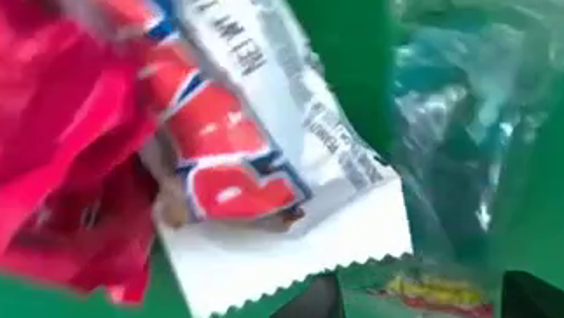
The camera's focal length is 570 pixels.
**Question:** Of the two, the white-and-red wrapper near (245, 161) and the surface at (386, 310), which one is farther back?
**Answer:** surface at (386, 310)

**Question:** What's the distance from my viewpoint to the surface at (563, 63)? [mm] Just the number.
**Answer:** 97

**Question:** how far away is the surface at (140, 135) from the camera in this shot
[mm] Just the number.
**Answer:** 86

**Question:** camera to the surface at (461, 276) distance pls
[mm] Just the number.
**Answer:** 112

